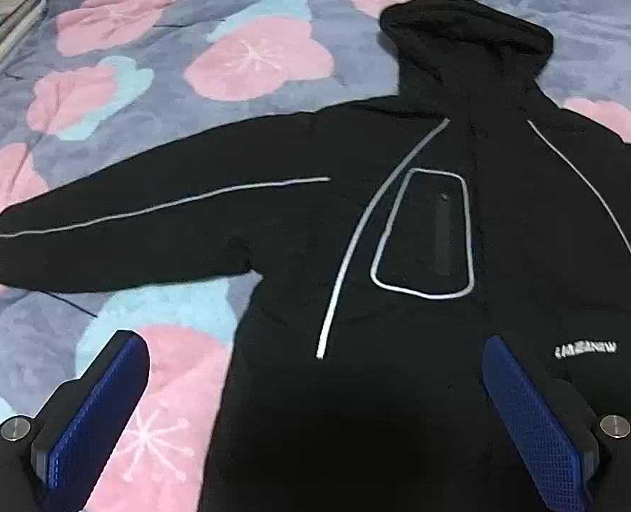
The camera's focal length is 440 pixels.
Question: Need depth of the black jacket seen at (x=472, y=237) from the camera. [millimeters]
Answer: Approx. 500 mm

Question: What's the z-distance of the grey blanket seen at (x=158, y=123) from the camera (millimeters)?
Answer: Approx. 630 mm

Question: How far is the surface at (x=623, y=162) located from the black jacket seen at (x=472, y=237) (millimeters)?
Answer: Approx. 296 mm

Question: Please tell me the depth of the surface at (x=349, y=288) as seen from the camera. [millimeters]
Answer: Approx. 473 mm

Question: From the camera, how far is the surface at (x=6, y=264) (millimeters)?
Answer: Approx. 495 mm

